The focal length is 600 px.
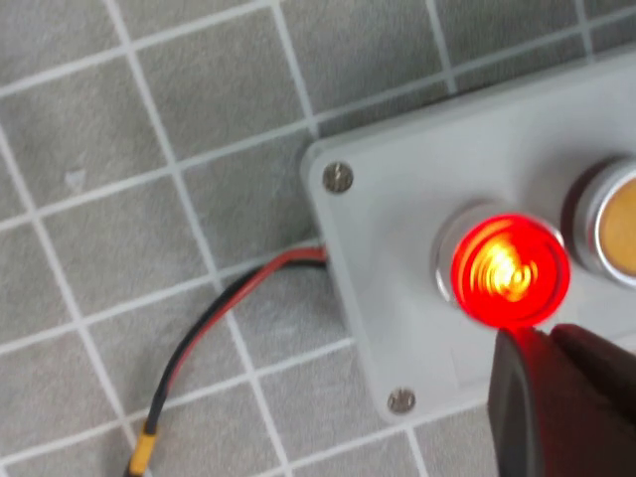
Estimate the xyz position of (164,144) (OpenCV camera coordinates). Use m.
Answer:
(-0.049, -0.033, 0.198)

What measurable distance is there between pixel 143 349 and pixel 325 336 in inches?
2.50

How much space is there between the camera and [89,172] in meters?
0.198

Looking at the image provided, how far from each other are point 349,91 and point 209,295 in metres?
0.084

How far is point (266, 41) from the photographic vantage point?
19.5 cm

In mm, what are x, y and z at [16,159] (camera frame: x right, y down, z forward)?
(-95, -28, 196)

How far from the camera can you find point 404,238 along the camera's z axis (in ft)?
0.474

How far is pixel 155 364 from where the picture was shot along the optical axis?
0.211m

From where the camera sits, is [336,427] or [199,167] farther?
[336,427]

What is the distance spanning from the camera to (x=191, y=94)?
19.6 cm

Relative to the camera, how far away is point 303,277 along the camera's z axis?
8.28 inches

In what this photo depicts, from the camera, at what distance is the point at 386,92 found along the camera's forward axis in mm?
201

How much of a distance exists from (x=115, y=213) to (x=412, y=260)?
0.347ft

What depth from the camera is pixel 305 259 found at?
0.685 feet

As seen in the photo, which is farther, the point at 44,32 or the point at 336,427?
the point at 336,427

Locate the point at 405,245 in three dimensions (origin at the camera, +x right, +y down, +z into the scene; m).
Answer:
(0.023, 0.000, 0.145)

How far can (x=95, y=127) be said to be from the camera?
0.643 ft

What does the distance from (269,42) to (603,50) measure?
0.112 metres

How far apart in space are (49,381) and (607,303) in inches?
7.11

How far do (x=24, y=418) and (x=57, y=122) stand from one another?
0.337 feet

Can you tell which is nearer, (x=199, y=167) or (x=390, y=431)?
(x=199, y=167)
